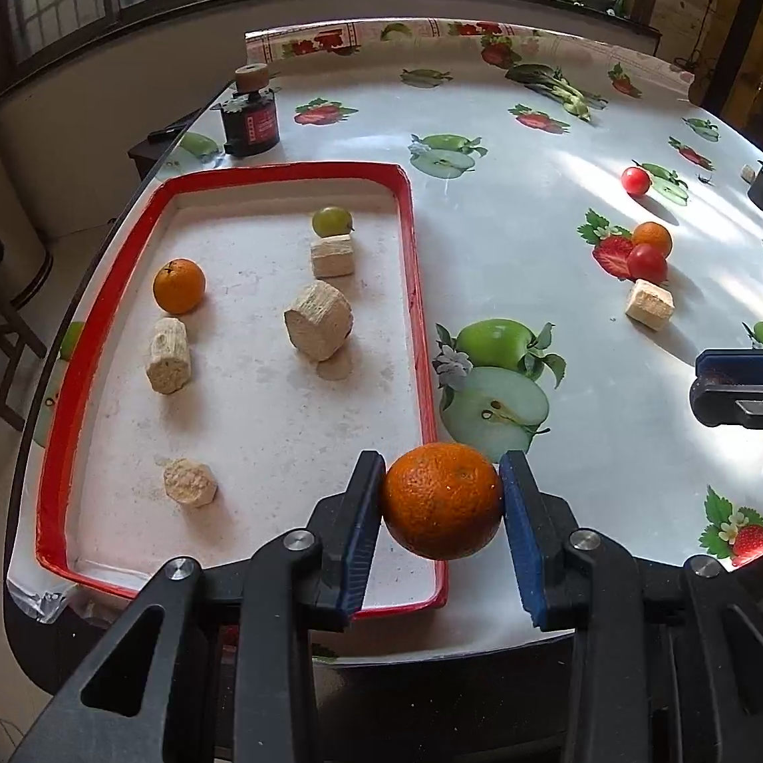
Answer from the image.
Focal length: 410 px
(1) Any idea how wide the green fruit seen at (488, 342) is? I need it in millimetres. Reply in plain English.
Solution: It's about 44 millimetres across.
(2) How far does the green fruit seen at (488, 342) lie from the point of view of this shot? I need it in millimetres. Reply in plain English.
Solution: 244 millimetres.
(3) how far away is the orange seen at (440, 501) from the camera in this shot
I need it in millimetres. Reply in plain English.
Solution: Around 101 millimetres.
